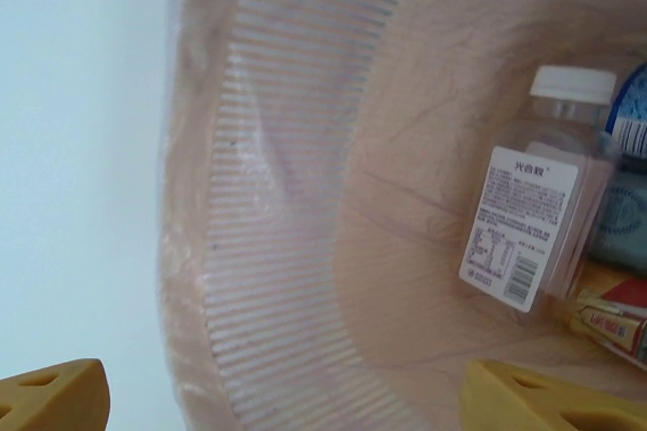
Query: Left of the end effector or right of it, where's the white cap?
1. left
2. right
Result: 2
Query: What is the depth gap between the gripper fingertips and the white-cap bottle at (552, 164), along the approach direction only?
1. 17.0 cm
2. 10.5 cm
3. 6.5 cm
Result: 1
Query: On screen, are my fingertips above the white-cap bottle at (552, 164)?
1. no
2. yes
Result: 1
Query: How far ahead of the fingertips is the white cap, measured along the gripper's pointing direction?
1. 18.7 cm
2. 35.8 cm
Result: 1
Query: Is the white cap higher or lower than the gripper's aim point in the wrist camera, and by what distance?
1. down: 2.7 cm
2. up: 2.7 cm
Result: 2
